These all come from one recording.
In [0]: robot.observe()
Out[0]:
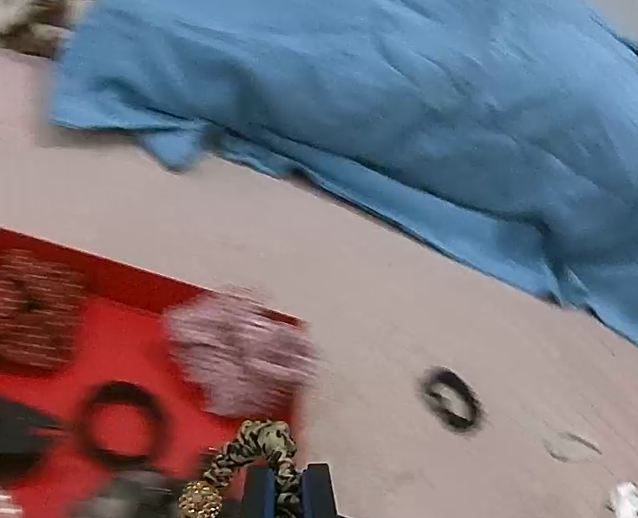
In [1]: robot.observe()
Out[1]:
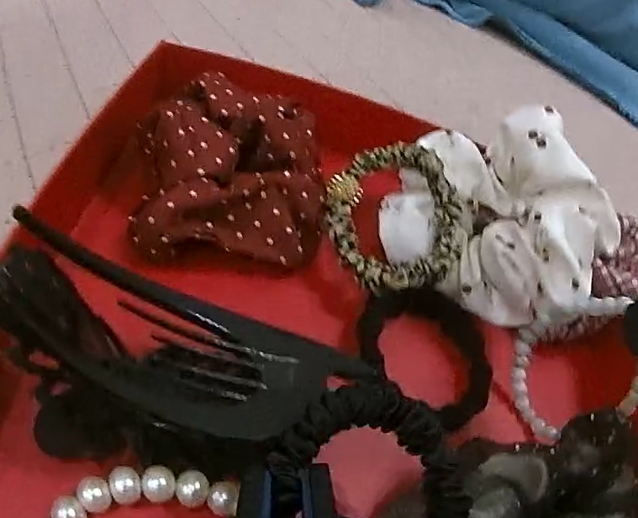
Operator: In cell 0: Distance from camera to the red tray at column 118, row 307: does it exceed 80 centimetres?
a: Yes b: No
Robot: b
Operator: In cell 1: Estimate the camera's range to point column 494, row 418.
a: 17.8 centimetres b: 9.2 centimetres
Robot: a
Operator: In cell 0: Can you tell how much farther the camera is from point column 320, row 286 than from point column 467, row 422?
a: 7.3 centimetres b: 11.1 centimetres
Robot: a
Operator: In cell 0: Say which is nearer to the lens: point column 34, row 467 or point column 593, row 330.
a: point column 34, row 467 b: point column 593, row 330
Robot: a
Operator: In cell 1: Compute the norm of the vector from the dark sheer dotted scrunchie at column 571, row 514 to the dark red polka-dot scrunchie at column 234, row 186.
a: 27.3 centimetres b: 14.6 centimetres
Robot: b
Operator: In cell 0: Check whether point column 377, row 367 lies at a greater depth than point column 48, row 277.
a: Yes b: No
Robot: a
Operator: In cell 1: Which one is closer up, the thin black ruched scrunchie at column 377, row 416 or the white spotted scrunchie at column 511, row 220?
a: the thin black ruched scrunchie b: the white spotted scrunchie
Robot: a
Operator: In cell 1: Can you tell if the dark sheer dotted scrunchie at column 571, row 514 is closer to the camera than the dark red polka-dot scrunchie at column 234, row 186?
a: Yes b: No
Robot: a
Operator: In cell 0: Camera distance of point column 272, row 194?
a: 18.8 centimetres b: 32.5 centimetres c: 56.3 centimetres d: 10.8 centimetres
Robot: c
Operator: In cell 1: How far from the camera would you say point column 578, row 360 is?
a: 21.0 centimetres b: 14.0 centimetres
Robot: a
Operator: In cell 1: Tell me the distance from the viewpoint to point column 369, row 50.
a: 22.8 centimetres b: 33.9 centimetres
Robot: b
